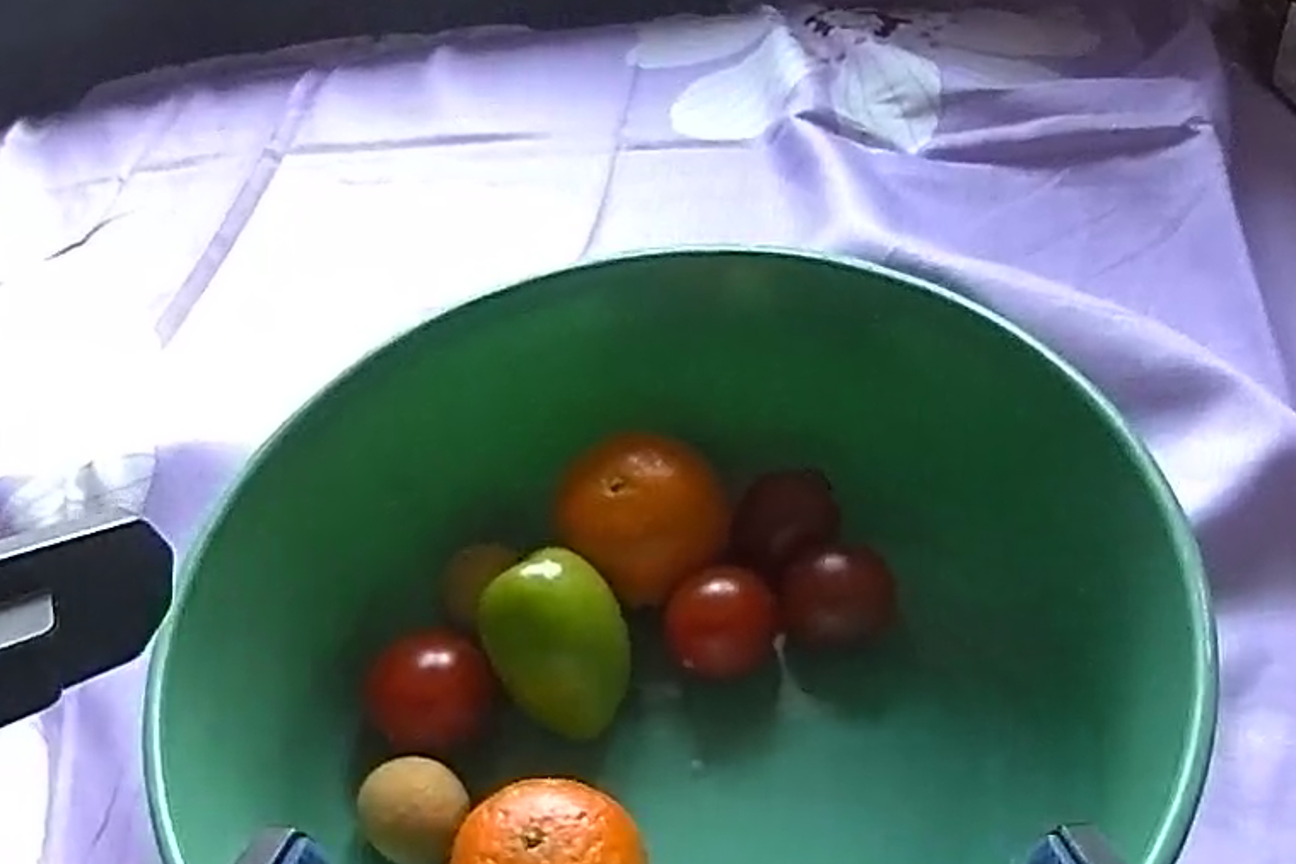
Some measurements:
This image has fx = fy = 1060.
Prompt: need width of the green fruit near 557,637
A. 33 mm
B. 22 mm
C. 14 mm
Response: A. 33 mm

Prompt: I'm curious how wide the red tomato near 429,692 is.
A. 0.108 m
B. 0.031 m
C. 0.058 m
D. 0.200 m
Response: B. 0.031 m

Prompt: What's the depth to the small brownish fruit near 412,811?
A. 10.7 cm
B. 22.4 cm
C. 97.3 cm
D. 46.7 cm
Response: B. 22.4 cm

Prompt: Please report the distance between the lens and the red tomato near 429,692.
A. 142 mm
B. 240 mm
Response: B. 240 mm

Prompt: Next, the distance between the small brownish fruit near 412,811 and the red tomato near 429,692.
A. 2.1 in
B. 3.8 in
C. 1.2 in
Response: C. 1.2 in

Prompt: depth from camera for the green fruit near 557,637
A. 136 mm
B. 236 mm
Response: B. 236 mm

